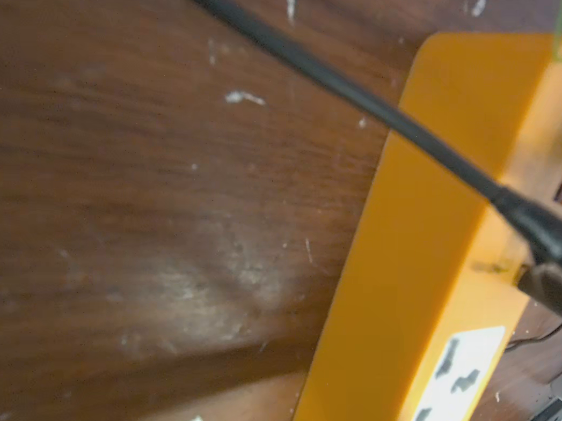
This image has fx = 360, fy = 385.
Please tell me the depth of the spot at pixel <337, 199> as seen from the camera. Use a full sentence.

The range from the camera to the spot at pixel <337, 199> is 9.2cm.

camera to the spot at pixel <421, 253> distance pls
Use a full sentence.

The image puts the spot at pixel <421, 253> at a depth of 8.1cm.

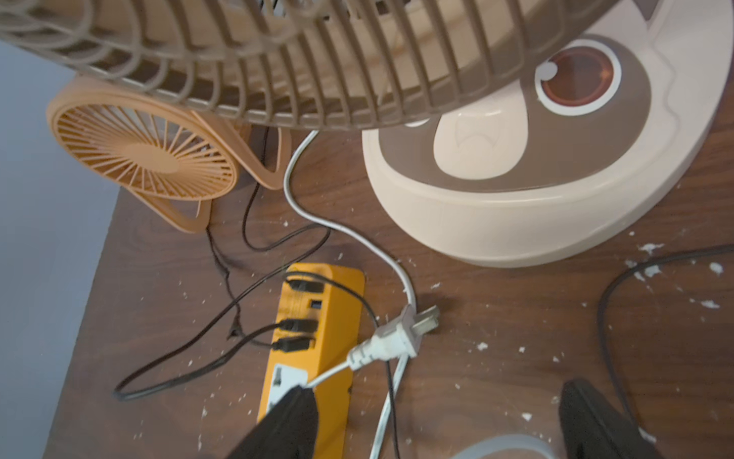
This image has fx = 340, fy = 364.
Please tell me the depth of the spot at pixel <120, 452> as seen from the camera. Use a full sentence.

The range from the camera to the spot at pixel <120, 452> is 42.3cm.

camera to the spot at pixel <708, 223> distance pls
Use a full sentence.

The image puts the spot at pixel <708, 223> at a depth of 12.4cm.

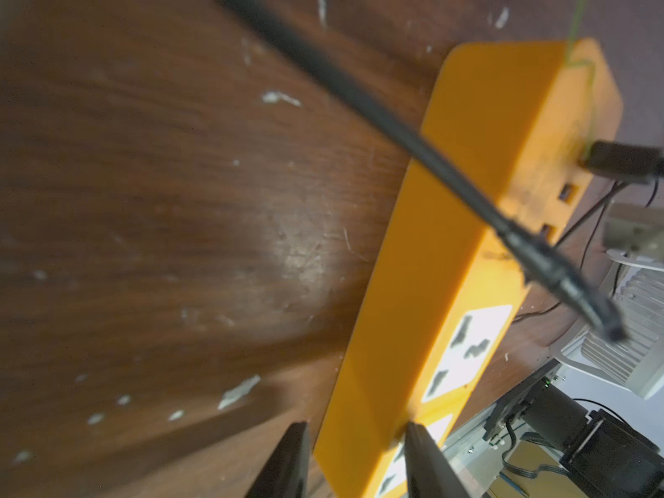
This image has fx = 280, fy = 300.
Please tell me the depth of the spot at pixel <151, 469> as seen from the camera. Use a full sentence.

The range from the camera to the spot at pixel <151, 469> is 7.9cm.

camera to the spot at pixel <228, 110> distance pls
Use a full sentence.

The image puts the spot at pixel <228, 110> at a depth of 6.0cm.

